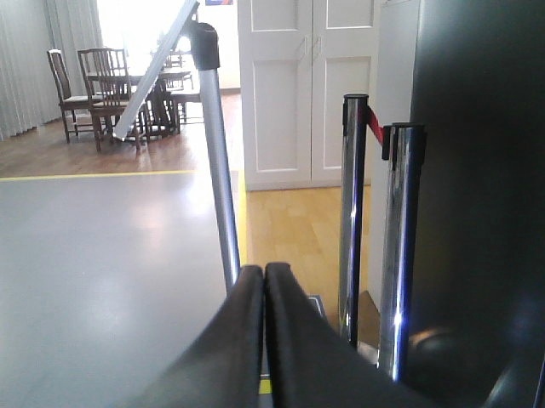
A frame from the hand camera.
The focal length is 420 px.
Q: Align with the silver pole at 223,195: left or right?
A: left
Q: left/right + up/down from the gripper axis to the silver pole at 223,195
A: left: 4.4cm / down: 12.6cm
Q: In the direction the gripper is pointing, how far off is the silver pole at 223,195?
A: roughly 36.7cm
